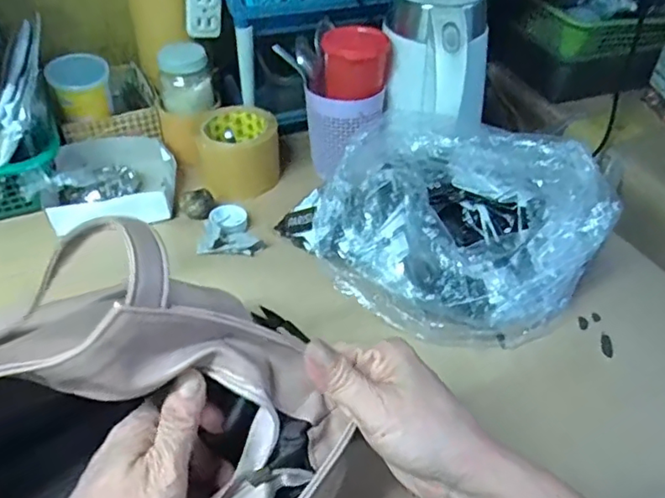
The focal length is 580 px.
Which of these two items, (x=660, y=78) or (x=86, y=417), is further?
(x=660, y=78)

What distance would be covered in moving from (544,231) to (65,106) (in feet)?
1.92

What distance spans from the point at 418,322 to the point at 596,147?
1.807 ft

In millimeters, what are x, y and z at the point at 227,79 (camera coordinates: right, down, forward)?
(-152, -247, 838)

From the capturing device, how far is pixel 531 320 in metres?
0.54

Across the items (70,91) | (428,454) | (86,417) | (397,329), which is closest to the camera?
(428,454)

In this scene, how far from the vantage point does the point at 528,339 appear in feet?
1.75

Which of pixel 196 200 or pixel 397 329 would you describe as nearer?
pixel 397 329

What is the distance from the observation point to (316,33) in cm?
71.6

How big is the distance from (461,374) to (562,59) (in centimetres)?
62.6

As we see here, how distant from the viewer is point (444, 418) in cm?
30.3

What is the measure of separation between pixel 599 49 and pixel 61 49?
0.78 m

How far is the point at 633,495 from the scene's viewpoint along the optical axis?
50.0 cm

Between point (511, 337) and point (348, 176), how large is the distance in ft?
0.73

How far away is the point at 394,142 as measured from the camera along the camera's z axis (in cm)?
59.1

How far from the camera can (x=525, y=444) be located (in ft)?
1.71

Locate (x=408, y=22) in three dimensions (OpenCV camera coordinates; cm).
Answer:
(9.0, -26.9, 68.4)

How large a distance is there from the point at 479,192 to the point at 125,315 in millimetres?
445

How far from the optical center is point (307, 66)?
2.352ft

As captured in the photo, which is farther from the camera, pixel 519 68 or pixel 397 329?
pixel 519 68

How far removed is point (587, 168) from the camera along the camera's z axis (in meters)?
0.54

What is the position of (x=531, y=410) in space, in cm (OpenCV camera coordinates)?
(18.0, 14.7, 52.4)

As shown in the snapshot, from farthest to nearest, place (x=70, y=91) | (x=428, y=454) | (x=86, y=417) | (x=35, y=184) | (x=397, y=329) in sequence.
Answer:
1. (x=70, y=91)
2. (x=35, y=184)
3. (x=397, y=329)
4. (x=86, y=417)
5. (x=428, y=454)
